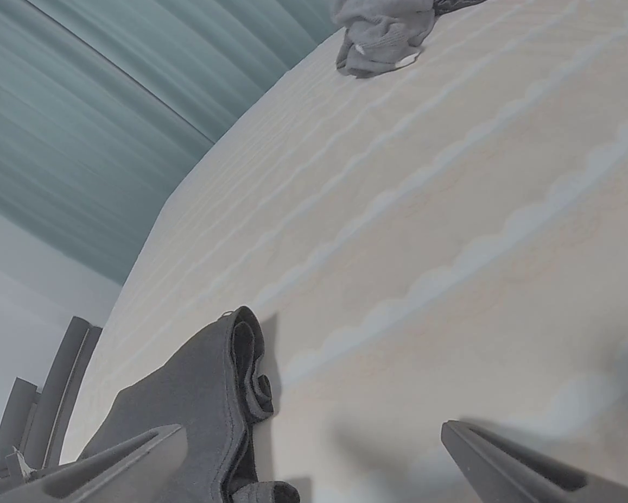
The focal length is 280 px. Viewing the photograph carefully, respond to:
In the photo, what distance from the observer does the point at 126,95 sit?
130.0 cm

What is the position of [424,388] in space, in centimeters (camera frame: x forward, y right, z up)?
(10.3, 4.7, -5.5)

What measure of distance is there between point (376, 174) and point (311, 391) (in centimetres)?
16.3

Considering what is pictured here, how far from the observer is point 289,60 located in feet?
4.346

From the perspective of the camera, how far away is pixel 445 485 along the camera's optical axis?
0.074 metres

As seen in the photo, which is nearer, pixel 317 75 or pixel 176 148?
pixel 317 75

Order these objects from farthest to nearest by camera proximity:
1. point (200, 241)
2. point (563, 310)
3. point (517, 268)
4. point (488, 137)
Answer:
point (200, 241)
point (488, 137)
point (517, 268)
point (563, 310)

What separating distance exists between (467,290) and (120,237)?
2.398 meters

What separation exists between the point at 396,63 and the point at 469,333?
0.338 m

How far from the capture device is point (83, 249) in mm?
1937

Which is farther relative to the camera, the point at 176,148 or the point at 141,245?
the point at 141,245

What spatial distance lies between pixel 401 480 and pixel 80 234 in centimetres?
258.8

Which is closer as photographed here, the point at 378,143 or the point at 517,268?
the point at 517,268

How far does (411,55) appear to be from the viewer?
0.999ft

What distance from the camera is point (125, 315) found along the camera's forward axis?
0.608 meters

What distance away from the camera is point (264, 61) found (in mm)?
1317

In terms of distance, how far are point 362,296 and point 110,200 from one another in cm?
216.4

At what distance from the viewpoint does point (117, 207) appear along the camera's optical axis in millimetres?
1753

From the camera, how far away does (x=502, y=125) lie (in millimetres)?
156

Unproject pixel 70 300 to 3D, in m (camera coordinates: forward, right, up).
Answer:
(1.790, -1.971, -0.330)

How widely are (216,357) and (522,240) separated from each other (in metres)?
0.194

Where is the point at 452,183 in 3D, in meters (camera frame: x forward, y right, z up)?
(0.158, 0.083, 0.042)

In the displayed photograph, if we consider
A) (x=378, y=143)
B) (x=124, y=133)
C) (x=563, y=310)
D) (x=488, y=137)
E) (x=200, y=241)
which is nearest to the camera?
(x=563, y=310)
